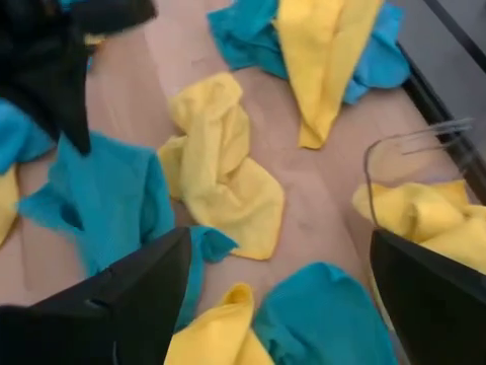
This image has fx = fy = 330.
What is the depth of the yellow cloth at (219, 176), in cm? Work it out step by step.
Physical span ≈ 21.0 cm
Edges: (184, 89), (253, 257)
Apparent span = √((253 - 184)² + (257 - 89)²) = 182 px
Depth = focal length × physical span / apparent span = 330 × 21.0 / 182 = 38.1 cm
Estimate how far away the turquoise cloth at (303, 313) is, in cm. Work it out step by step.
Physical span ≈ 11.4 cm
Edges: (257, 313), (378, 313)
Apparent span = 378 - 257 = 121 px
Depth = focal length × physical span / apparent span = 330 × 11.4 / 121 = 31.1 cm
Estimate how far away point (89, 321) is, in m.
0.051
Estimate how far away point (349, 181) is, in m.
0.379
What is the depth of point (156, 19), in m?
0.479
